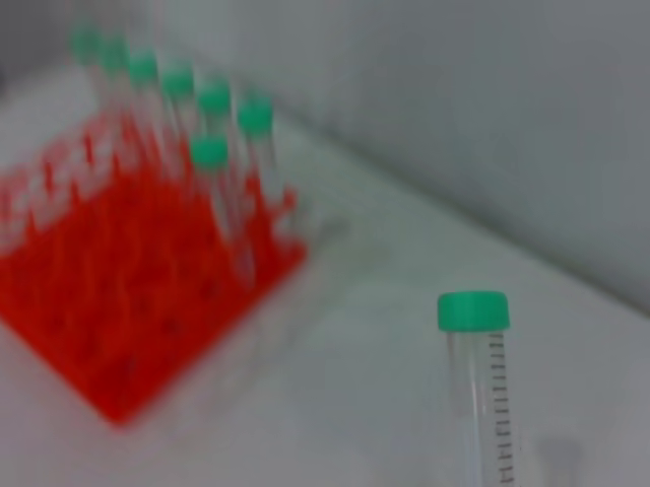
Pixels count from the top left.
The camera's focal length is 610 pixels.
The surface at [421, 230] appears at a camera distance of 452mm.
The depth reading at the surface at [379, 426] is 343mm.
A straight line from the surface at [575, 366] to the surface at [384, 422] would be 122mm long.
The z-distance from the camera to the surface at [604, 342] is 383mm.
